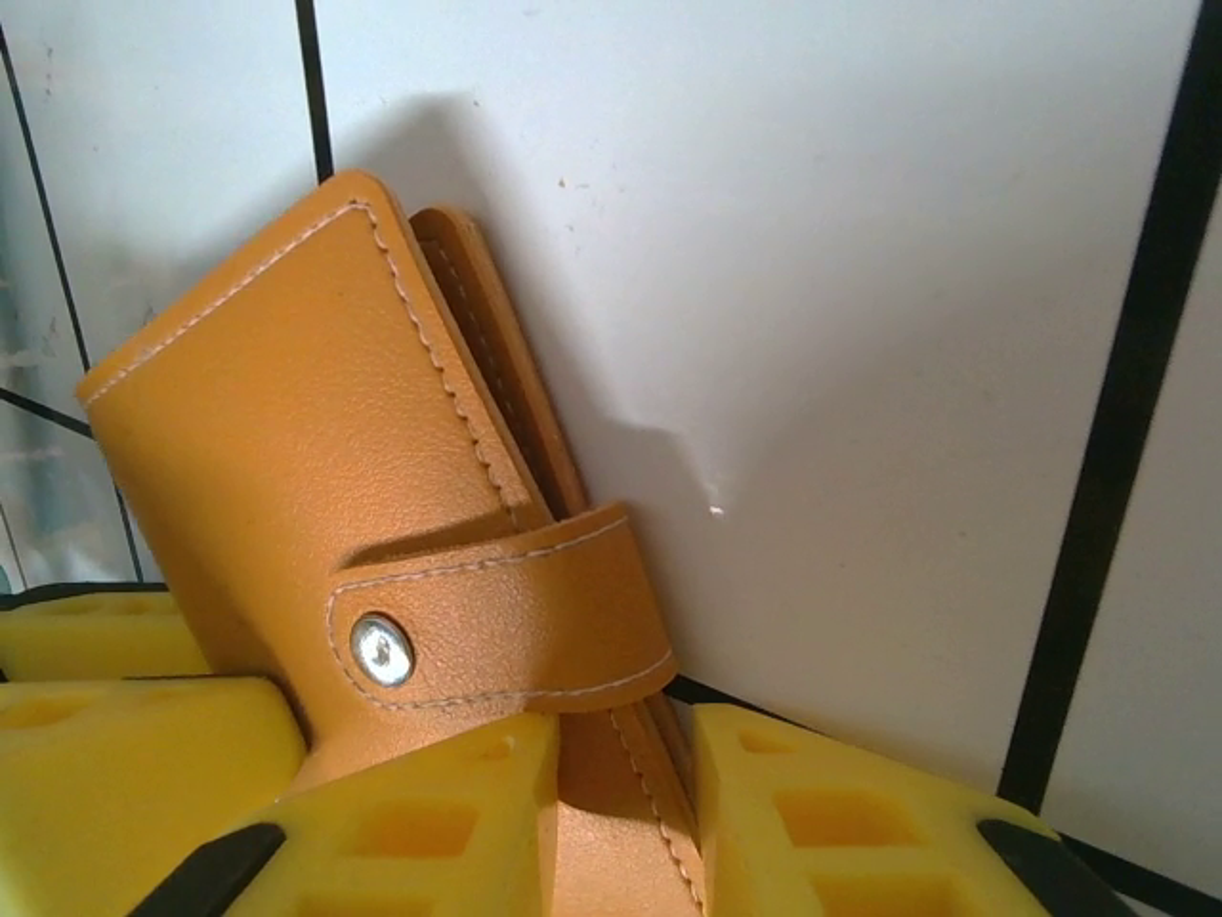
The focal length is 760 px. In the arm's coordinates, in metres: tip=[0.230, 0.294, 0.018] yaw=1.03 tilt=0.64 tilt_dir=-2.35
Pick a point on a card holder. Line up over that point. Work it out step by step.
Card holder: at (306, 459)
Spot straight below the gripper: (627, 745)
Offset right in the image ≈ -0.039 m
Offset up in the image ≈ 0.034 m
Image right, in the arm's axes = (cos(yaw), sin(yaw)) = (cos(1.03), sin(1.03)) = (0.515, 0.857)
Image up, in the arm's axes = (-sin(yaw), cos(yaw)) = (-0.857, 0.515)
Move = offset right × image right + offset up × image up = -0.039 × (0.515, 0.857) + 0.034 × (-0.857, 0.515) = (-0.049, -0.016) m
Goal = tip + move = (0.230, 0.294) + (-0.049, -0.016) = (0.181, 0.278) m
Distance to move = √((-0.049)² + (-0.016)²) = 0.052 m
Lined up to begin with (within 0.02 m)? 0.052 ≥ 0.02, so no
